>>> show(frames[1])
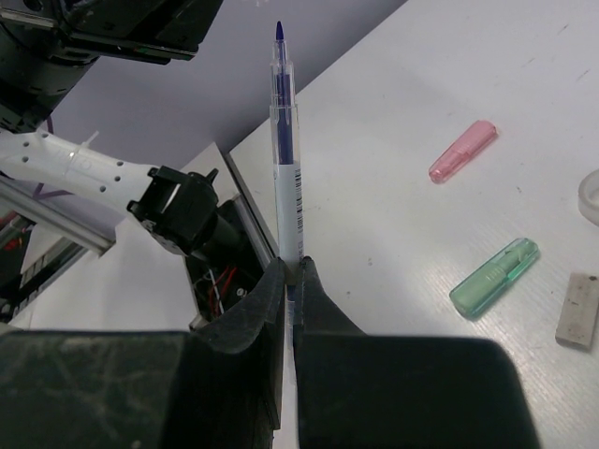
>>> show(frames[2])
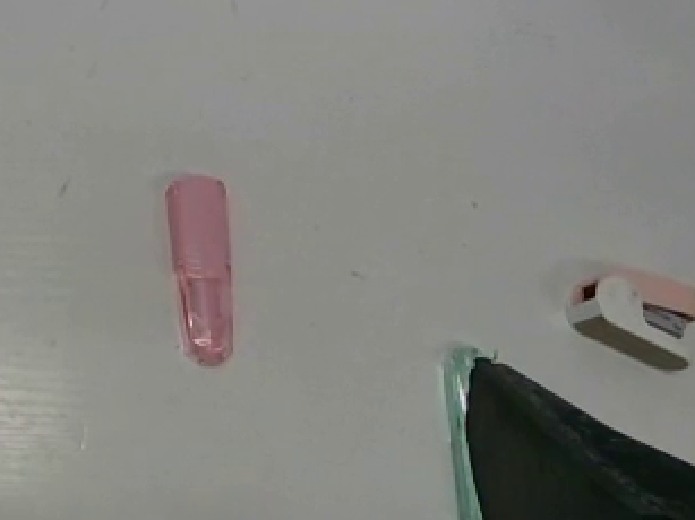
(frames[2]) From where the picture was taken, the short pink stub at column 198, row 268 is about 39.1cm away.
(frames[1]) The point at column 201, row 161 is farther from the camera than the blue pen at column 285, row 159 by 57.1cm.
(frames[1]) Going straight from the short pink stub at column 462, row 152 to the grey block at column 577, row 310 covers 19.2cm.
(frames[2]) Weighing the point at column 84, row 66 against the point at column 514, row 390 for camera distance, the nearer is the point at column 514, row 390.
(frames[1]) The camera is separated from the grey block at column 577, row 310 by 26.4cm.
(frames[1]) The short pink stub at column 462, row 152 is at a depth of 39.3cm.
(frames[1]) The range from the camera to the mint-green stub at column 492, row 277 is 30.5cm.
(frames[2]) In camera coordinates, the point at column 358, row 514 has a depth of 39.9cm.
